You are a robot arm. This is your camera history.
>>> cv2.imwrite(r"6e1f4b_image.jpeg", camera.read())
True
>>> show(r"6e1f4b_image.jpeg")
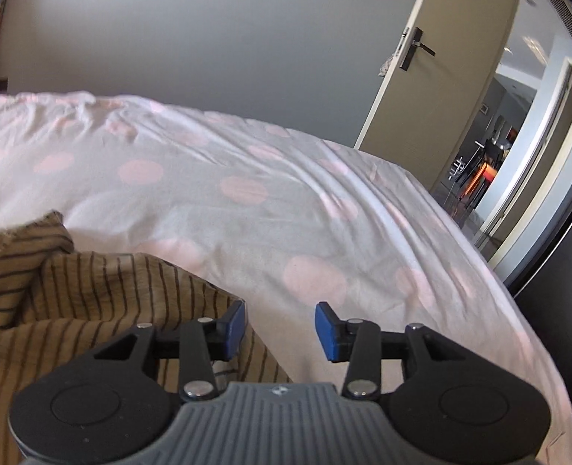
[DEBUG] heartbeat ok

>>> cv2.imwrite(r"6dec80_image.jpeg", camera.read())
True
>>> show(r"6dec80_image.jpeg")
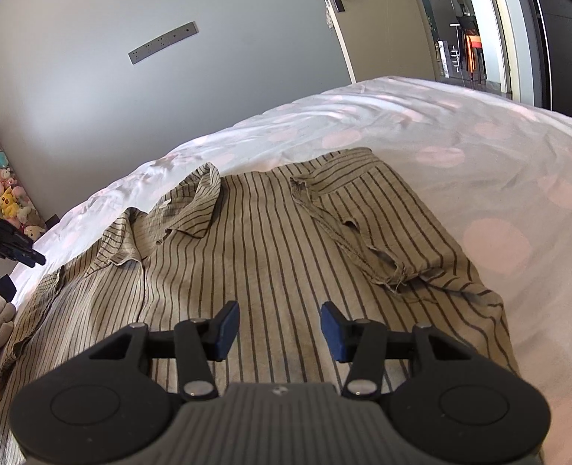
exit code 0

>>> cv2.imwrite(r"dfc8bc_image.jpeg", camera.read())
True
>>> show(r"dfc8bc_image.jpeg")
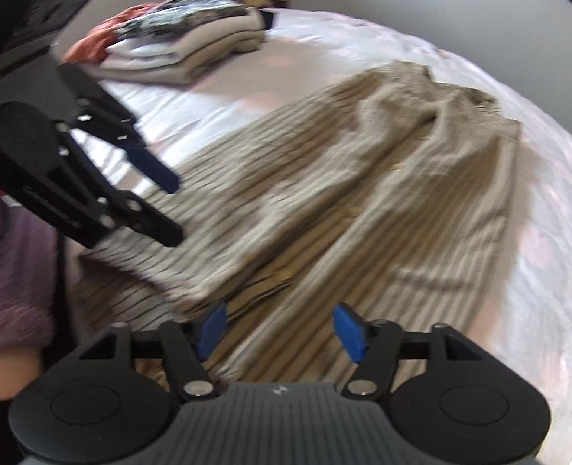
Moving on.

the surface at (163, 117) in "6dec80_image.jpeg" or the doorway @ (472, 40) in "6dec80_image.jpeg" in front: The surface at (163, 117) in "6dec80_image.jpeg"
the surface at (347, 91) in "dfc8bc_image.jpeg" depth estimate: 38.6cm
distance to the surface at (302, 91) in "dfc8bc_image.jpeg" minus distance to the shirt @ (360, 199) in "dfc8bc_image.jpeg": 14.8cm
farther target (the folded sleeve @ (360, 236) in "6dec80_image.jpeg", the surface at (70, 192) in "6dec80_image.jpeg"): The surface at (70, 192) in "6dec80_image.jpeg"
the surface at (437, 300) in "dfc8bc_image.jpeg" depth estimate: 21.4cm
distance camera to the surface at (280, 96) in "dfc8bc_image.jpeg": 40.7cm
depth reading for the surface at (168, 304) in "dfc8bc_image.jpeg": 19.0cm
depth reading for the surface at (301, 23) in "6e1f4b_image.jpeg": 110.4cm
